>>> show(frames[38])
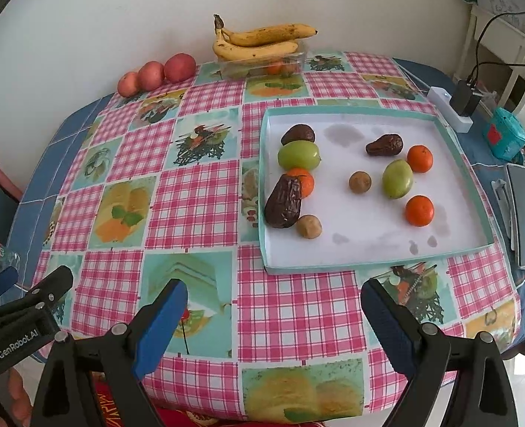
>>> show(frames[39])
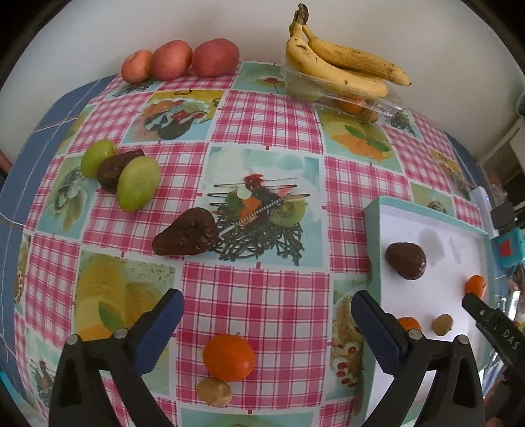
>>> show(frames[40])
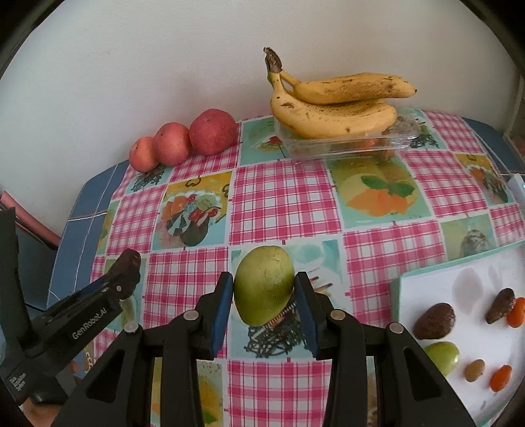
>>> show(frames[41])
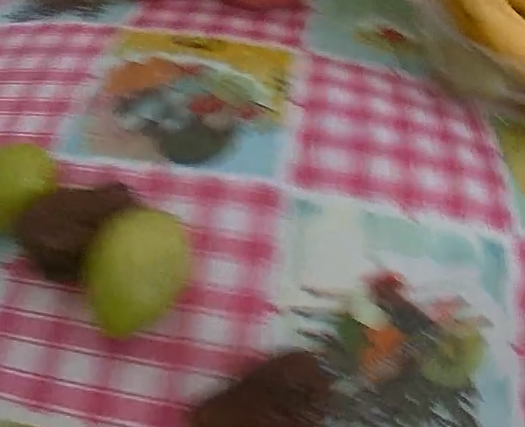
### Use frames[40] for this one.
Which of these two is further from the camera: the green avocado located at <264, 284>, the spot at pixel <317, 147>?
spot at pixel <317, 147>

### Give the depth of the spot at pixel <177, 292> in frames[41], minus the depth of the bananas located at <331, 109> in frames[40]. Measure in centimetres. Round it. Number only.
-3

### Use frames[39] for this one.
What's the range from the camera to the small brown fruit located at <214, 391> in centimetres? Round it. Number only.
11

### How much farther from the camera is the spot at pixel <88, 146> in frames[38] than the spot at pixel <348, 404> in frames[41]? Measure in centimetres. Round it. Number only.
23

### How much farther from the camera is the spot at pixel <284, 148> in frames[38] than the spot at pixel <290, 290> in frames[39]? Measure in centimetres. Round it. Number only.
11

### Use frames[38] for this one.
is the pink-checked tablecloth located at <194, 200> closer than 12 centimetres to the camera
No.

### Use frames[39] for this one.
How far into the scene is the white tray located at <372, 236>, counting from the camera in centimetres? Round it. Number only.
16

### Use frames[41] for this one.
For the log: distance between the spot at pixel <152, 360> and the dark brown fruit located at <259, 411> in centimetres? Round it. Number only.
5

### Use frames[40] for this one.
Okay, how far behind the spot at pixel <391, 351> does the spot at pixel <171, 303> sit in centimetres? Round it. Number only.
16

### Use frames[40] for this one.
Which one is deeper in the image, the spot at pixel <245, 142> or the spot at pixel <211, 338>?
spot at pixel <245, 142>

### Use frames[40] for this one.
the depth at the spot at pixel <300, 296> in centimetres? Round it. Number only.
10

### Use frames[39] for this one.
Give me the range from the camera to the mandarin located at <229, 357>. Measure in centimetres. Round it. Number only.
11

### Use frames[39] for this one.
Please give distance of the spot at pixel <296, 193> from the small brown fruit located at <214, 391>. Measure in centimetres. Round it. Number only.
18

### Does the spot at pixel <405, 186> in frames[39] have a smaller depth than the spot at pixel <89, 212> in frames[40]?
Yes.

